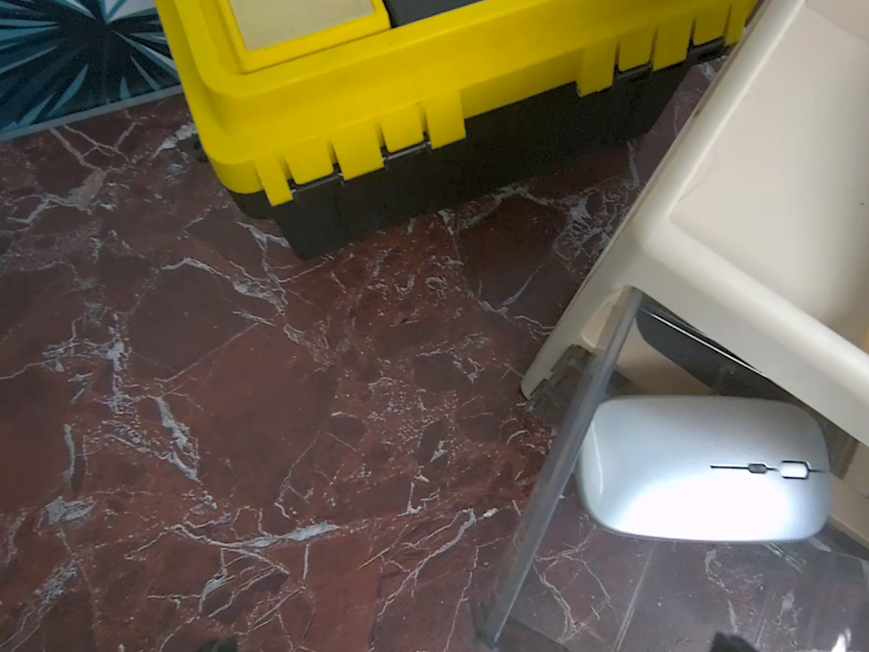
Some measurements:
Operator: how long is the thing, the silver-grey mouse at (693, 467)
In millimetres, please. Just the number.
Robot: 103
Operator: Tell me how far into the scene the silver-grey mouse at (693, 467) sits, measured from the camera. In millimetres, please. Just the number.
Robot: 216
